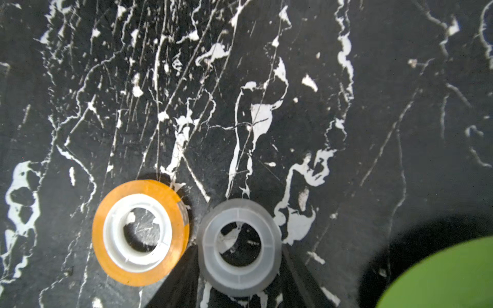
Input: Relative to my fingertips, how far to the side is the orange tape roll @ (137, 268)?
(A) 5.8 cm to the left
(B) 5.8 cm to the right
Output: (A) 5.8 cm to the left
